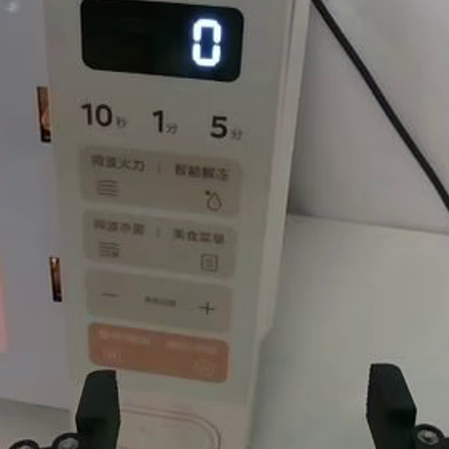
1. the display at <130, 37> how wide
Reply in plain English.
It's about 0.024 m across.
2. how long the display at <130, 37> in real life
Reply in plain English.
Probably 0.054 m.
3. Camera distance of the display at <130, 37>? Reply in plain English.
About 0.208 m.
